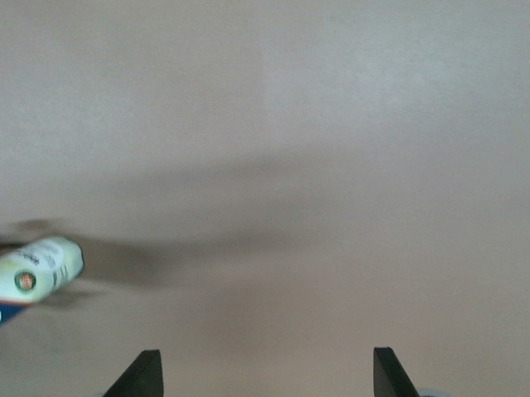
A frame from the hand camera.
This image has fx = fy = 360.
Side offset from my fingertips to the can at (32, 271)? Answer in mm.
324 millimetres to the left
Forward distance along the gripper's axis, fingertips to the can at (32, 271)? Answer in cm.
30.1 centimetres
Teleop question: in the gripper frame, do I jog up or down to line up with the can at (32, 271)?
down
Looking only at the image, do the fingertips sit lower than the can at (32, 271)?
yes
